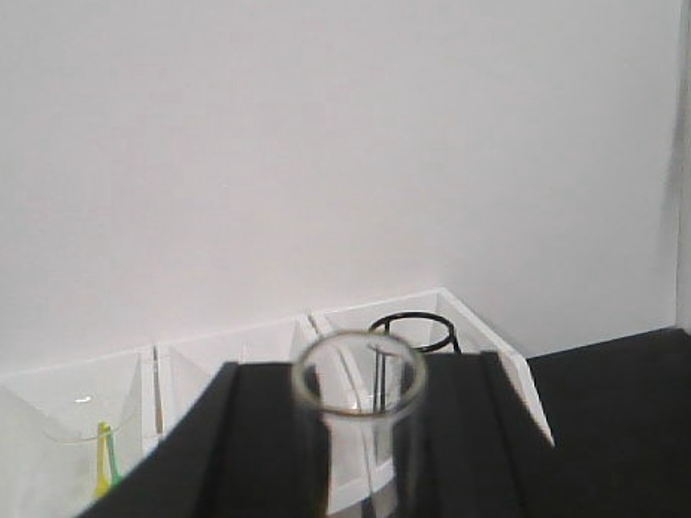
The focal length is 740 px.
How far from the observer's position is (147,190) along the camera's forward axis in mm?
698

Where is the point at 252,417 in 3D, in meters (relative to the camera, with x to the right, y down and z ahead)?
(-0.012, 0.021, 0.099)

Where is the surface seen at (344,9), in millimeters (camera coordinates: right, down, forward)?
(-2, -238, 695)

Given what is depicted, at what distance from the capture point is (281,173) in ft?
2.393

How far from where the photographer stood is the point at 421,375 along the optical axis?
10.5 centimetres

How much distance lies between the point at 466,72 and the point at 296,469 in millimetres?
705

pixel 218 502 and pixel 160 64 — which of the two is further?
pixel 160 64

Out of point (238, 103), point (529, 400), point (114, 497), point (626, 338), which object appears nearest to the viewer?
point (114, 497)

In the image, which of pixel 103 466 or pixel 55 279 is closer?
pixel 103 466

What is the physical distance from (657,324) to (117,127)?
67.6 cm

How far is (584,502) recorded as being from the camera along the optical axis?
0.273ft

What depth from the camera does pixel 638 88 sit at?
809 millimetres

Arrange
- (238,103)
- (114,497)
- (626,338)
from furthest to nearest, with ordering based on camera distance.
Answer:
(626,338)
(238,103)
(114,497)

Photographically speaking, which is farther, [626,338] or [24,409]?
[626,338]

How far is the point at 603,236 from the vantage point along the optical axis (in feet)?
2.819

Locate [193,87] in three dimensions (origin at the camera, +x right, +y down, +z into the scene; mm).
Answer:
(-141, -159, 680)

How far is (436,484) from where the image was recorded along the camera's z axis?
0.278 feet

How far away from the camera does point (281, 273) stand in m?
0.764

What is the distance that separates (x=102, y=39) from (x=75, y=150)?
102mm

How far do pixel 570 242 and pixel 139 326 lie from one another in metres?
0.484

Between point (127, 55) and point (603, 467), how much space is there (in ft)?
1.865

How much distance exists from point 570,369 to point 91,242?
21.23 inches

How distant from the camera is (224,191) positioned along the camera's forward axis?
719mm
